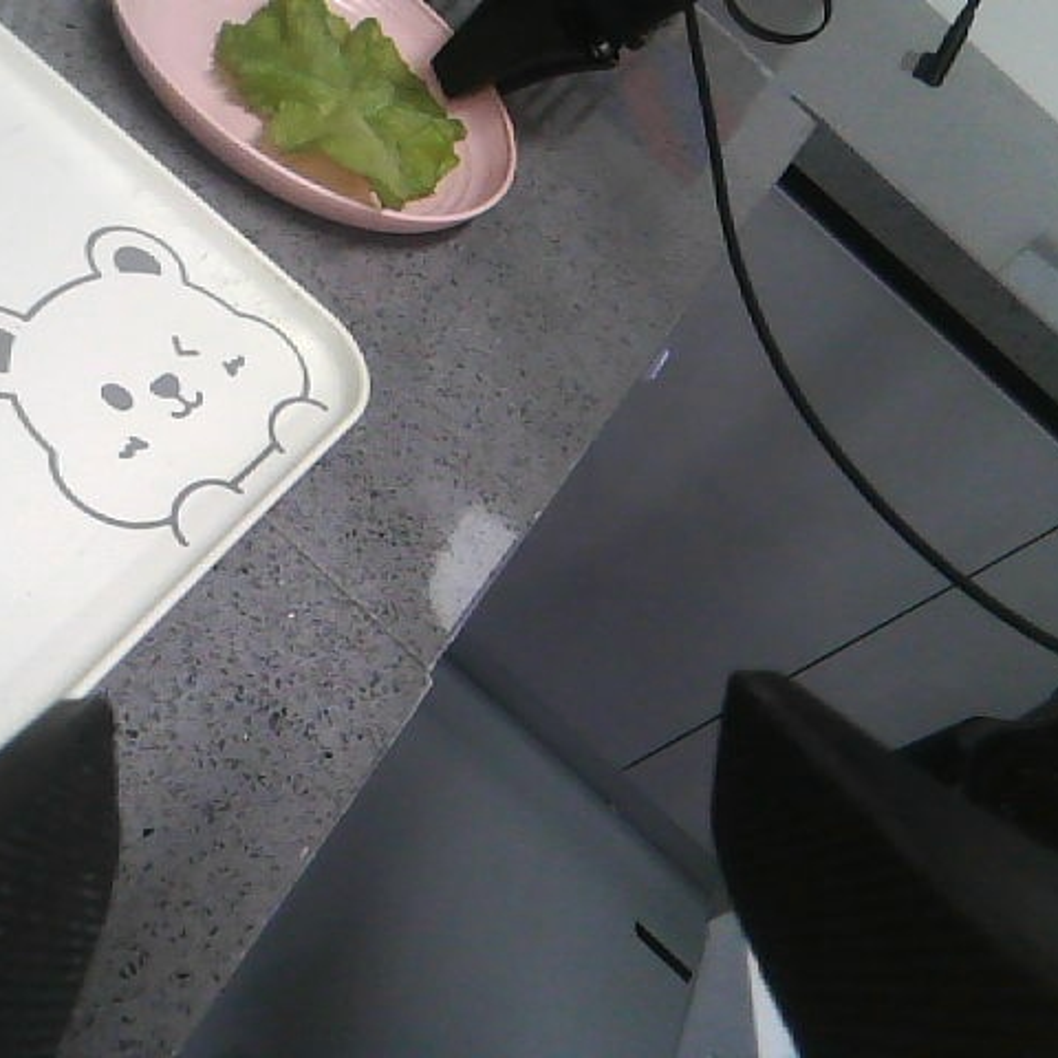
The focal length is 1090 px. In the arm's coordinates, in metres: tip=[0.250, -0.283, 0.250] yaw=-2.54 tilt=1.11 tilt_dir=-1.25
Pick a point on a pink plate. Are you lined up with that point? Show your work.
Pink plate: at (168, 34)
Spot straight below the gripper: (3, 1046)
Error right in the image ≈ -0.018 m (measured parallel to the ground, though from here the point appears right of the landing spot)
Error up in the image ≈ 0.381 m
Image right, in the arm's axes = (cos(yaw), sin(yaw)) = (cos(-2.54), sin(-2.54)) = (-0.824, -0.566)
Image up, in the arm's axes = (-sin(yaw), cos(yaw)) = (0.566, -0.824)
Move = error right · image right + error up · image up = -0.018 · (-0.824, -0.566) + 0.381 · (0.566, -0.824) = (0.230, -0.304) m
New position = tip + move = (0.250, -0.283) + (0.230, -0.304) = (0.480, -0.587) m
Distance to move = √(0.230² + (-0.304)²) = 0.381 m
Lined up (within 0.02 m)? 0.381 ≥ 0.02, so no
